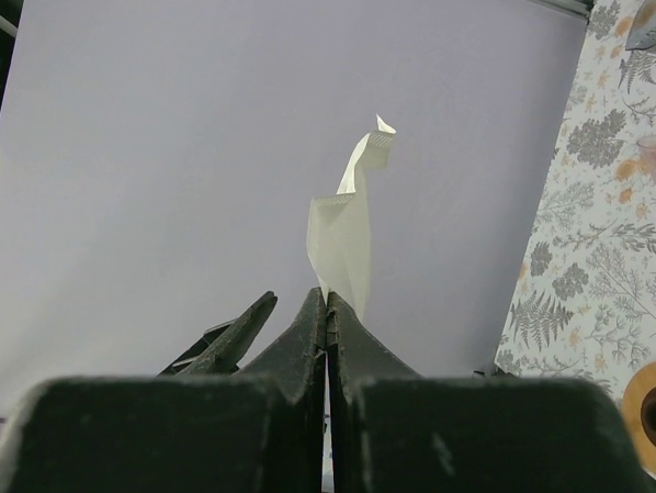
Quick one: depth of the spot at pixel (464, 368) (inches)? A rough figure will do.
33 in
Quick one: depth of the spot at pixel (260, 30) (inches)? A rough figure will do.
29 in
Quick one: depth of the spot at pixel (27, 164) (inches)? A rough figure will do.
28 in
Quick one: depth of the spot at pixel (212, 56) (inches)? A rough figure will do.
29 in
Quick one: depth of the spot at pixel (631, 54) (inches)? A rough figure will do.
25 in
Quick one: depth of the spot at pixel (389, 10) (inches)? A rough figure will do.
30 in
